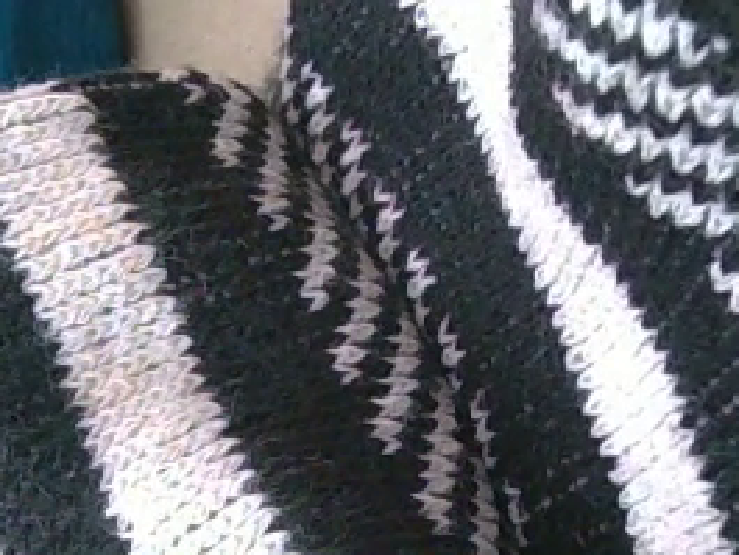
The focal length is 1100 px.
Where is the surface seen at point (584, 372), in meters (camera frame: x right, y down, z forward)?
(0.016, 0.007, 0.079)

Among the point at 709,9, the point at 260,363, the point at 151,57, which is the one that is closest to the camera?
the point at 709,9

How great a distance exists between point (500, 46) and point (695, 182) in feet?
0.08

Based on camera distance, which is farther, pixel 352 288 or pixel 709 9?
pixel 352 288

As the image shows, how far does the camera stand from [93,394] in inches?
3.44

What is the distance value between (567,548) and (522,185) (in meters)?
0.03

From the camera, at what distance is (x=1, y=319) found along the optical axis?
88 millimetres

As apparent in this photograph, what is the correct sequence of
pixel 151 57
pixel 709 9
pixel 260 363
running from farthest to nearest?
pixel 151 57, pixel 260 363, pixel 709 9

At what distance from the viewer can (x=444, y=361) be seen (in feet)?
0.30

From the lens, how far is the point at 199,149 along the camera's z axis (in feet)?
0.32

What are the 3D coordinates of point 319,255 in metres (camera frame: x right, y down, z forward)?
(-0.004, -0.002, 0.093)

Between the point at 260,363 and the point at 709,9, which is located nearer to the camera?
the point at 709,9

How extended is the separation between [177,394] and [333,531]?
0.056 ft

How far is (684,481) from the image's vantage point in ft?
0.23

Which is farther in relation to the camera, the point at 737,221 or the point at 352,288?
the point at 352,288

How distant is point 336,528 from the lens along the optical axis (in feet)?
0.26

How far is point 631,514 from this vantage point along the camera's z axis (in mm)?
75

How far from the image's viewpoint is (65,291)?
0.09 meters

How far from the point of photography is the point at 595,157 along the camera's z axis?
75 mm

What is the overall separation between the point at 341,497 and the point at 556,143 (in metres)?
0.03

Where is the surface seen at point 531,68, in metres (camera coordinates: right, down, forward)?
(0.012, -0.015, 0.081)
